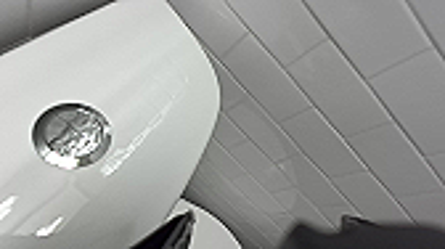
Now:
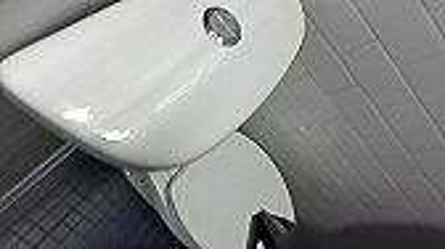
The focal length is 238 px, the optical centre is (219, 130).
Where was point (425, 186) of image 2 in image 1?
out of view
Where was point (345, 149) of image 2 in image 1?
[302, 217]
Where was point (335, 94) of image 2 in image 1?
[280, 161]
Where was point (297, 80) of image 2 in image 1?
[238, 146]
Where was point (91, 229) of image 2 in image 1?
out of view
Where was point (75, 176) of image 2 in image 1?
out of view
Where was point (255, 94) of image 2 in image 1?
[145, 215]
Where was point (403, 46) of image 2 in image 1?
[343, 115]
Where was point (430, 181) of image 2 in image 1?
out of view
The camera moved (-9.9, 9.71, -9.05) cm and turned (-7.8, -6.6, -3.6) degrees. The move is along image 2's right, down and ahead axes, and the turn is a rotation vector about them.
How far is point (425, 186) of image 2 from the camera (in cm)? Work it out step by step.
Match in image 1: out of view, so can't triangulate
Depth by eye ~ 61.7 cm
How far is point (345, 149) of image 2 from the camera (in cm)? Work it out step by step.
Match in image 1: (302, 217)
Lens distortion: small
With the camera's turn undone = (302, 217) rotated by (7.8, 6.6, 3.6) degrees = (325, 191)
Parallax in y = 191 - 149 = 42 px
Pixels from centre = 191 - 130 = 61 px
Depth = (focal length * move down - pixels from centre * move ahead) / parallax = (238 * 9.71 - 61 * (-9.05)) / 42 = (2310.98 - (-552.05)) / 42 = 2863.03 / 42 = 68.2 cm
